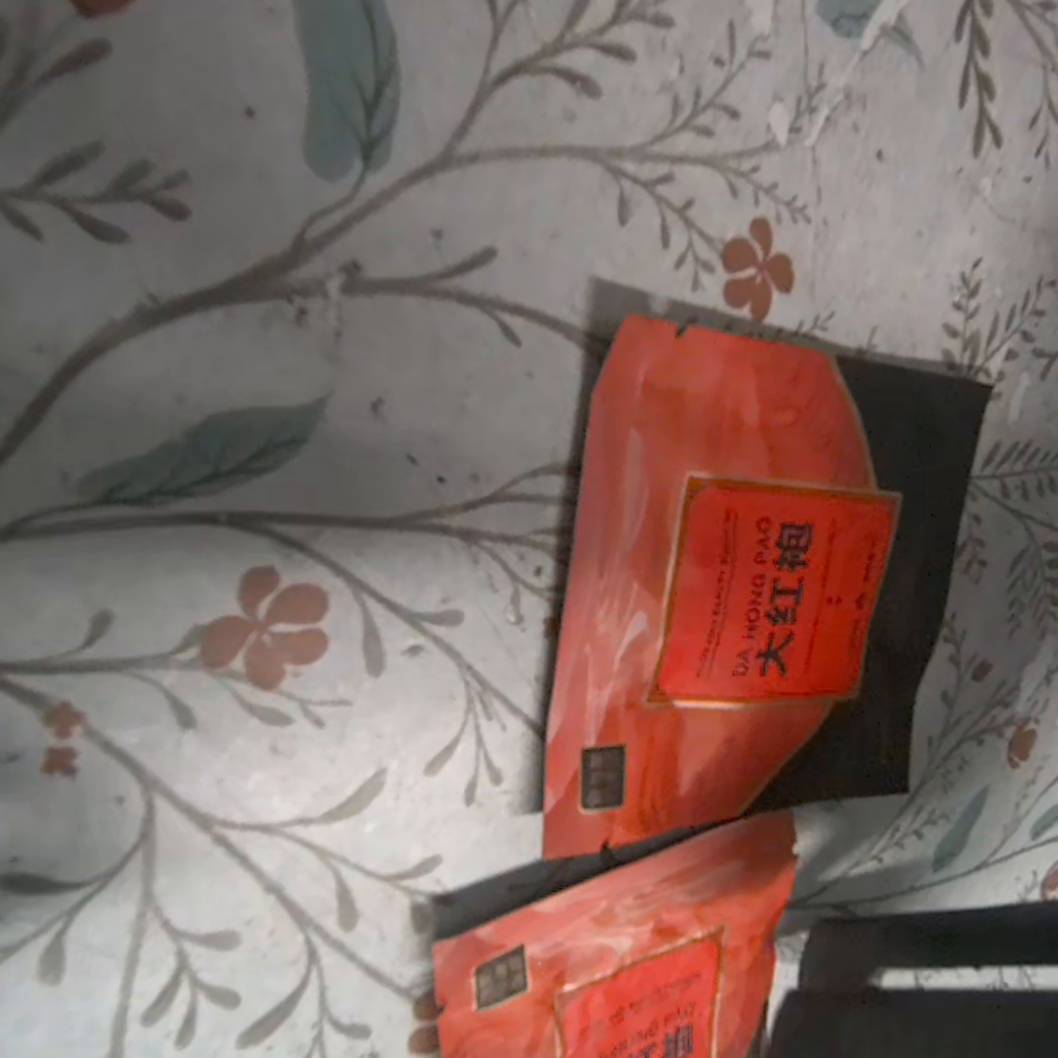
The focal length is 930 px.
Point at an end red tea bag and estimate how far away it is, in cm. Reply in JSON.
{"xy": [775, 470], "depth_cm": 15.3}
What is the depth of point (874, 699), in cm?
18.5
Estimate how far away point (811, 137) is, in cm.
14.2
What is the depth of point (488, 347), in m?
0.123
